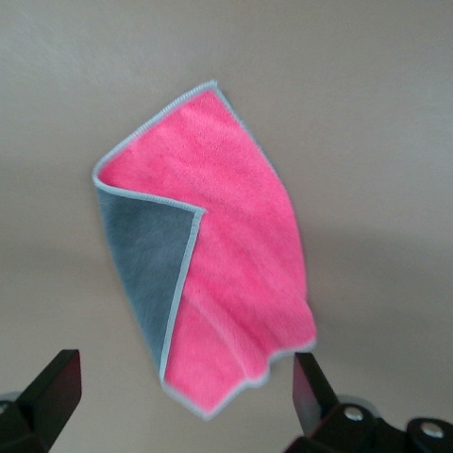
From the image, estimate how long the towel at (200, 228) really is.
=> 25.8 centimeters
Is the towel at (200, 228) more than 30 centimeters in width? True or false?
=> false
